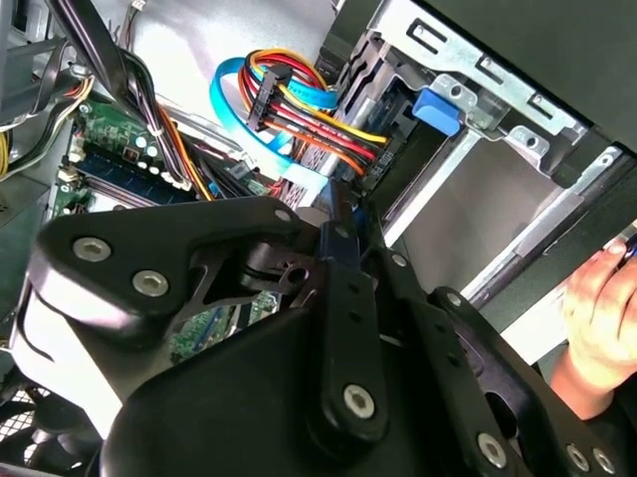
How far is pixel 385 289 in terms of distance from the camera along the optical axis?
0.113 meters

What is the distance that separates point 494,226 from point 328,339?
0.523 feet

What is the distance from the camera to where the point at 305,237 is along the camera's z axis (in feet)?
0.384

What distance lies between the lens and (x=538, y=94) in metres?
0.124

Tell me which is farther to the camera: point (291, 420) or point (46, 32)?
point (46, 32)

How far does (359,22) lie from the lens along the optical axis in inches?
4.44

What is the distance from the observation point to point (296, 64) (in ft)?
0.561

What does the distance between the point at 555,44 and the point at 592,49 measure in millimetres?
11

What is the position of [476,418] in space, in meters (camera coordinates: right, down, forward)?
(0.029, 0.033, 0.070)

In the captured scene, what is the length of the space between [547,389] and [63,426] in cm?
35.0

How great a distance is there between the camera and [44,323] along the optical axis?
0.231ft

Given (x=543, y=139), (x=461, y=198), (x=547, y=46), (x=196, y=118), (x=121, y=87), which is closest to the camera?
(x=547, y=46)

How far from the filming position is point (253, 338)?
76 mm

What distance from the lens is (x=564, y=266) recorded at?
0.155 meters

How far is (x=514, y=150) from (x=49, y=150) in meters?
0.327

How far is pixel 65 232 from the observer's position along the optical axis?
71 mm

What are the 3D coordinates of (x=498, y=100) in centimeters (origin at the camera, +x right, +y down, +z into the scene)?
(6.4, -4.8, 13.9)

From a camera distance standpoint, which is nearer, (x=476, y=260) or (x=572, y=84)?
(x=572, y=84)

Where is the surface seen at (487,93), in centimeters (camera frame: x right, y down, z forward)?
(5.9, -5.0, 13.6)

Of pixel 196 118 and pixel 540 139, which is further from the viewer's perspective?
pixel 196 118

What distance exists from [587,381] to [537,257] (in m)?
0.368

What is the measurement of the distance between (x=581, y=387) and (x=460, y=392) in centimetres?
47.8

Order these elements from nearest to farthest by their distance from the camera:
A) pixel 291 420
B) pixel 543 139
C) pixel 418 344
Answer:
1. pixel 291 420
2. pixel 418 344
3. pixel 543 139
